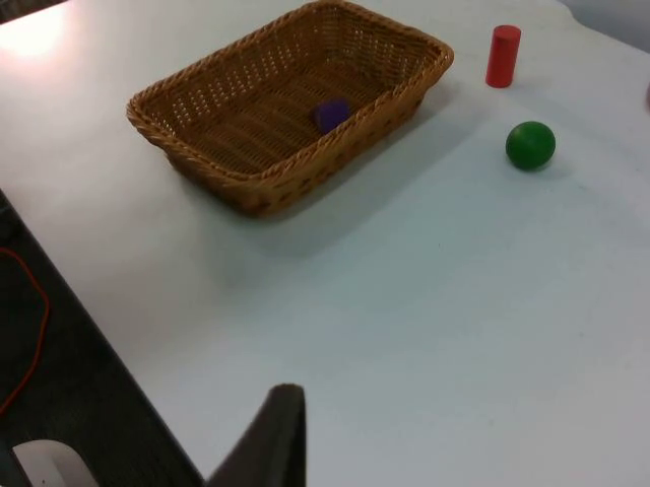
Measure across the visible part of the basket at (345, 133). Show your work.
Real size ~ 29.2 cm
Edges: (176, 169), (428, 35)
Apparent size = sqrt((428 - 176)**2 + (169 - 35)**2) = 285 px
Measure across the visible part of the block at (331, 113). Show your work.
Real size ~ 3.8 cm
Edges: (317, 124), (347, 102)
Apparent size = sqrt((347 - 317)**2 + (124 - 102)**2) = 37 px
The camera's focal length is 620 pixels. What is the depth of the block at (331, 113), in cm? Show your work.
Depth = focal length * real size / apparent size = 620 * 3.8 / 37 = 63.7 cm
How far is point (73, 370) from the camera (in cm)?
132.9
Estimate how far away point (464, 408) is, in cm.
42.8
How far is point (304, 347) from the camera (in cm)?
46.6
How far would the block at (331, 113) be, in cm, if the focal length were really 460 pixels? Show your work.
Depth = focal length * real size / apparent size = 460 * 3.8 / 37 = 47.2 cm
